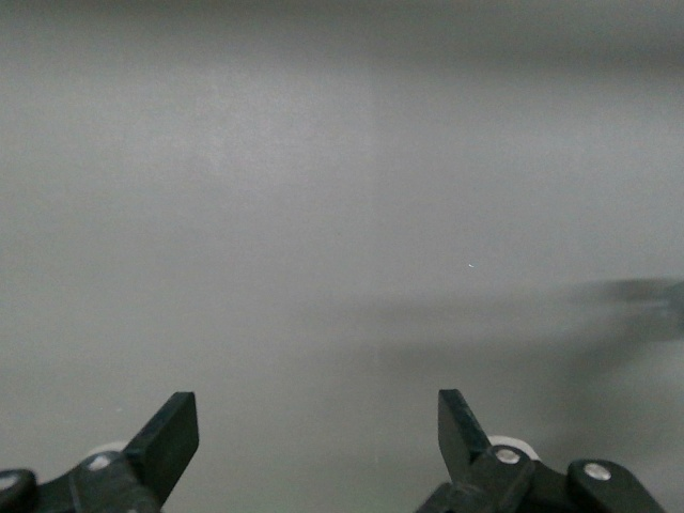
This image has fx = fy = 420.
Operator: From this vantage point, how far off is the spot at pixel (40, 312)? Reply in plain English.
Robot: From where the picture was taken, the spot at pixel (40, 312) is about 57.7 cm away.
Operator: Kindly provide the distance between the spot at pixel (437, 100) and the spot at pixel (16, 94). Reply in plain English.
Robot: The spot at pixel (437, 100) and the spot at pixel (16, 94) sit about 55.5 cm from each other.
Operator: How far is it from the spot at pixel (340, 42) over to the spot at pixel (550, 234)? Reply in plain English.
Robot: Measured point to point, the spot at pixel (340, 42) and the spot at pixel (550, 234) are 39.4 cm apart.
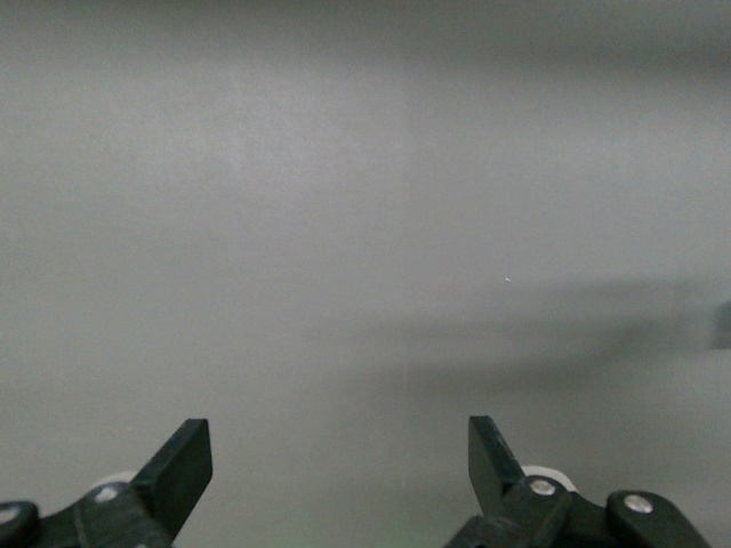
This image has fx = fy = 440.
Operator: From this vantage point, how far off is the spot at pixel (636, 475)? Reply in plain English.
Robot: From where the picture was taken, the spot at pixel (636, 475) is about 64.1 cm away.
Operator: Kindly provide the distance between the spot at pixel (450, 160) and the spot at pixel (297, 67). Reply in plain English.
Robot: The spot at pixel (450, 160) and the spot at pixel (297, 67) sit about 22.2 cm from each other.
Operator: How far is it from the spot at pixel (227, 208) over to the spot at pixel (67, 163)? Reply in plain English.
Robot: Measured point to point, the spot at pixel (227, 208) and the spot at pixel (67, 163) are 20.4 cm apart.
